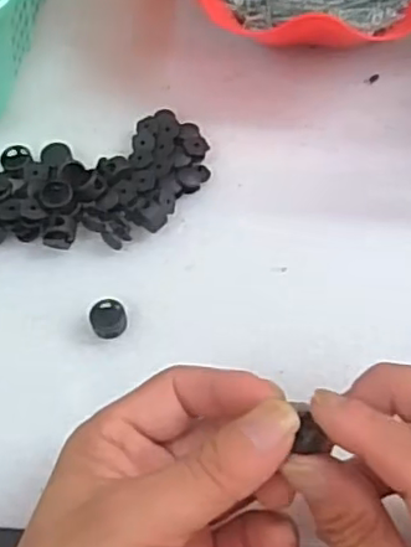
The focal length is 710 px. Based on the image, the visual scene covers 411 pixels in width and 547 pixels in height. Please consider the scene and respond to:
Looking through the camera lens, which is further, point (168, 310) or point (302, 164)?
point (302, 164)

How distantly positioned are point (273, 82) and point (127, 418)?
240 millimetres

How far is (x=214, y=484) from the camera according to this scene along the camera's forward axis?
22.9cm

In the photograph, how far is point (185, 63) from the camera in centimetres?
43.3

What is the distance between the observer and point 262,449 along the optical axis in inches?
9.17

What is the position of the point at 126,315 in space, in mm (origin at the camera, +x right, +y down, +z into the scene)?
(-39, 20, 350)

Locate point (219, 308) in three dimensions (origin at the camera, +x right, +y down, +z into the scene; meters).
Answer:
(0.007, 0.017, 0.354)

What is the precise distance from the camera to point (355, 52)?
43.1 cm

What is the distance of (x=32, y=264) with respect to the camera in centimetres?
36.9

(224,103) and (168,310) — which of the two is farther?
(224,103)

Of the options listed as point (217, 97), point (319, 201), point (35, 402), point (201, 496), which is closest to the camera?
point (201, 496)

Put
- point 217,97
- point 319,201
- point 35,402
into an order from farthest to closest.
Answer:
point 217,97 → point 319,201 → point 35,402

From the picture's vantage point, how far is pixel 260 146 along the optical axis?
1.309ft

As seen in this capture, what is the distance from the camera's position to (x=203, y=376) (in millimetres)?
265

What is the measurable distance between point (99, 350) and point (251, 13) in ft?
0.713

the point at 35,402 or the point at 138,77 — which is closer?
the point at 35,402

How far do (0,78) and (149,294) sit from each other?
15.0 centimetres

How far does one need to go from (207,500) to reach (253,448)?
21 mm

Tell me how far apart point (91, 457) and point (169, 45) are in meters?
0.280

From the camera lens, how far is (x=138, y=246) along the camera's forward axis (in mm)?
369

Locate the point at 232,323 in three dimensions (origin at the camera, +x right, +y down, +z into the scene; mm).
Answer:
(13, 24, 351)

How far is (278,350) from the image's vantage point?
1.116ft
